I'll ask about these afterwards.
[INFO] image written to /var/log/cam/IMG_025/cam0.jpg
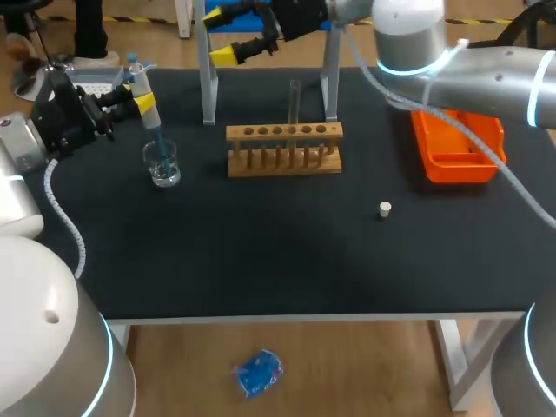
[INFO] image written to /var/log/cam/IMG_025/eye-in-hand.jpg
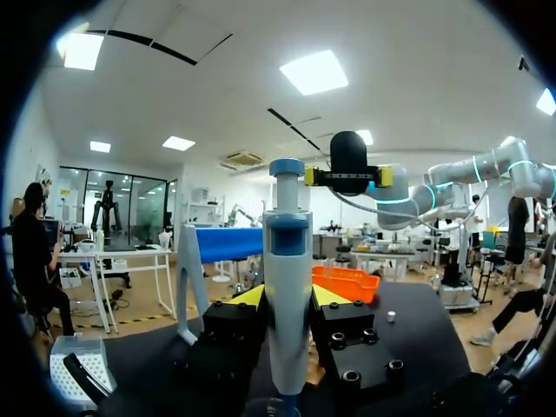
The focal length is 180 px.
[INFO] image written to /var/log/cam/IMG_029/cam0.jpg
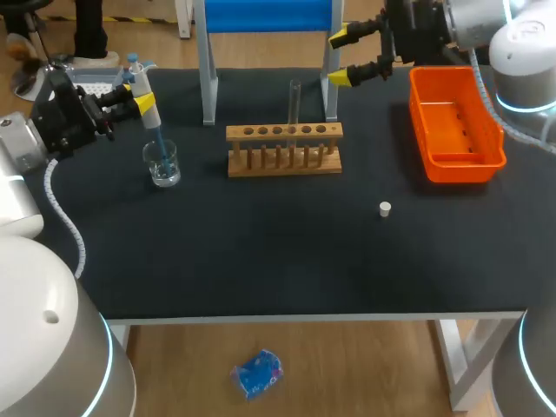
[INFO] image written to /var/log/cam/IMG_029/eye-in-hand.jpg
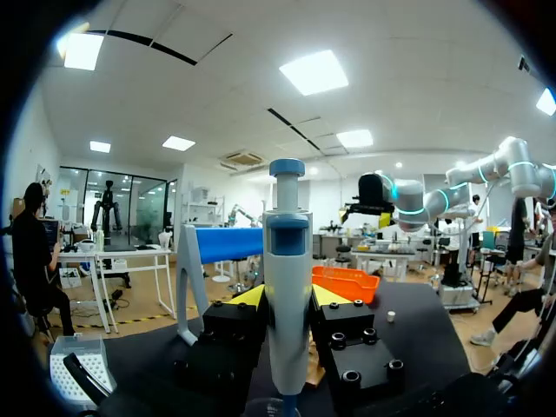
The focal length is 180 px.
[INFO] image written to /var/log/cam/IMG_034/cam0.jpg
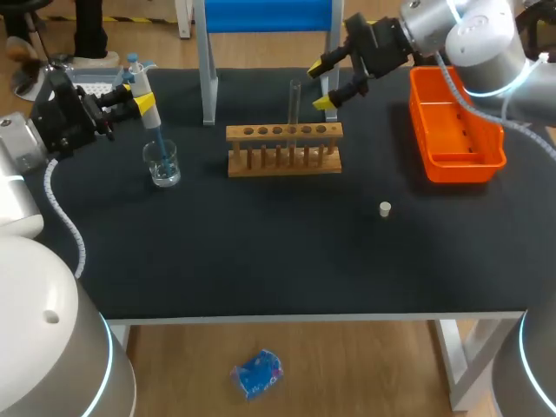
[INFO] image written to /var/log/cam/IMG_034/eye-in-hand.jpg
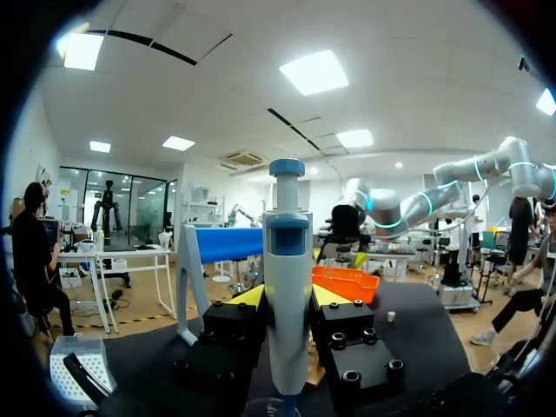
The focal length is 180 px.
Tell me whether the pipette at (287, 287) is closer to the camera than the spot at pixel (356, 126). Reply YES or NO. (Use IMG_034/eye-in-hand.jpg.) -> YES
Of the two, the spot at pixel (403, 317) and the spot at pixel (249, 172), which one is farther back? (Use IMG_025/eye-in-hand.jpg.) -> the spot at pixel (249, 172)
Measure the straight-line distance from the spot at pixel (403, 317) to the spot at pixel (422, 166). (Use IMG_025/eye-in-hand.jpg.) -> 15.9 ft
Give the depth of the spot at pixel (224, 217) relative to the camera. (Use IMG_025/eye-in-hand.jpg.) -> 17.2 ft
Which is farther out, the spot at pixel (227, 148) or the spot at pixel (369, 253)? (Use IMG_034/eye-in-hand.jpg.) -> the spot at pixel (227, 148)
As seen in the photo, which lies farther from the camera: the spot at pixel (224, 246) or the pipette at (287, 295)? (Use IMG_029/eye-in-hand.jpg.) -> the spot at pixel (224, 246)
